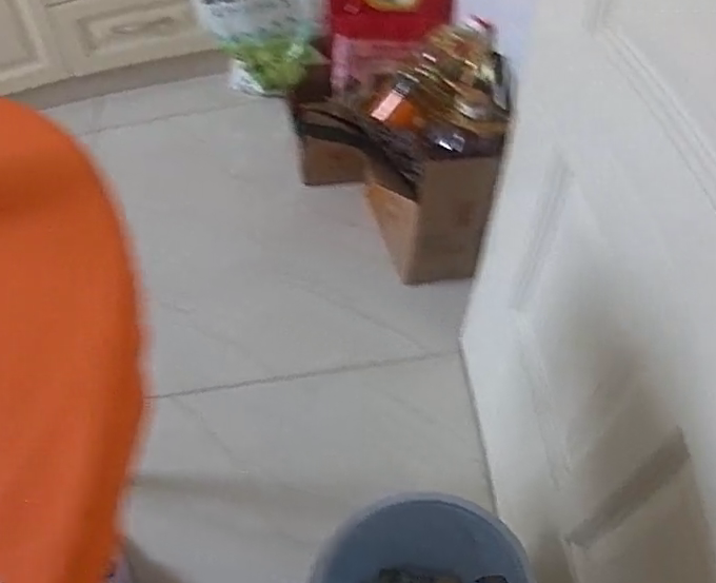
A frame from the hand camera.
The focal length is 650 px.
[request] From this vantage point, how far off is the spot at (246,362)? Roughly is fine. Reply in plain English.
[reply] Approximately 107cm.
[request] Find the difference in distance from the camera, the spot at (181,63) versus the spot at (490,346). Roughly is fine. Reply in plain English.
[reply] Just about 59cm.
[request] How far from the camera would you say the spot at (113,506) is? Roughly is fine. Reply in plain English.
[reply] That's 21cm.
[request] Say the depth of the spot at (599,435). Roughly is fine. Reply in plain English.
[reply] Depth: 60cm.
